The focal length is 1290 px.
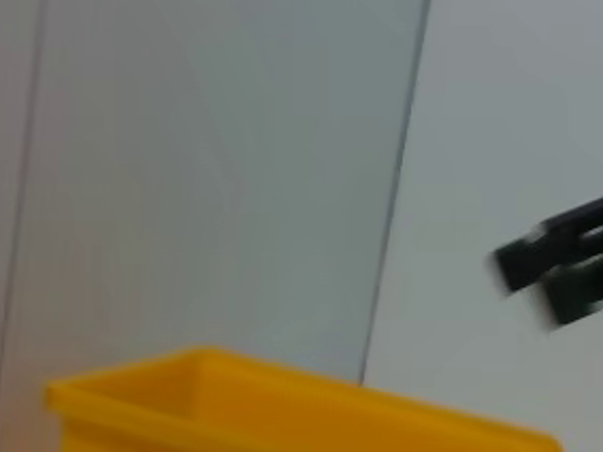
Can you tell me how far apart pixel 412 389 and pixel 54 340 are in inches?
15.23

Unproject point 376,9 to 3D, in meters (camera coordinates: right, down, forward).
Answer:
(0.049, -0.143, 0.868)

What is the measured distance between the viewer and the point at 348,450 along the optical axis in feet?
2.027

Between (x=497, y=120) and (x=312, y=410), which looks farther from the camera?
(x=497, y=120)

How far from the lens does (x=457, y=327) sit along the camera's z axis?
0.927 metres

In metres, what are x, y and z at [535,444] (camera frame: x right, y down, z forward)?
(0.106, 0.099, 0.586)

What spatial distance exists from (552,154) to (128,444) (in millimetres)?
470

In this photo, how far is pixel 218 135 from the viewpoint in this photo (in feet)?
2.352

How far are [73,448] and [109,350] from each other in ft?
0.431

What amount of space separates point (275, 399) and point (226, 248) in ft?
0.461

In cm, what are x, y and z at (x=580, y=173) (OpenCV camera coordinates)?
(18.9, -3.5, 88.9)

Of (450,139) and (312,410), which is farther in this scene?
(450,139)

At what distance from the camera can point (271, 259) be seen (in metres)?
0.798

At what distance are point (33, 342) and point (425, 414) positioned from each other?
0.612 ft

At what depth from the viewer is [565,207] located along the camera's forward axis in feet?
2.932

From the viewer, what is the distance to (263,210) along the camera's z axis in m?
0.779

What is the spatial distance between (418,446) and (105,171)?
0.655 ft

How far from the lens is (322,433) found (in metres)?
0.622

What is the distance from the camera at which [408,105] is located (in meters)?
0.939

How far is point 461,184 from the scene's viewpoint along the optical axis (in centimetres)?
92.5

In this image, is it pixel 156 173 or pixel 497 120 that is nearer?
pixel 156 173
